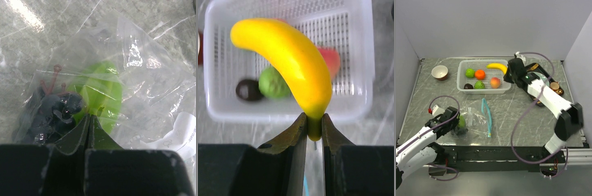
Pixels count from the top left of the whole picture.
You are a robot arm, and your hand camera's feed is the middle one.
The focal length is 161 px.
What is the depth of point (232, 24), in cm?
37.9
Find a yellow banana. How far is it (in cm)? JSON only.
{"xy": [284, 53], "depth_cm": 11.7}
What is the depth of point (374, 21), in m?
0.324
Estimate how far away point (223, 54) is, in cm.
37.2
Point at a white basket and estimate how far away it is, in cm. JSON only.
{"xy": [366, 49], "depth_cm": 23.2}
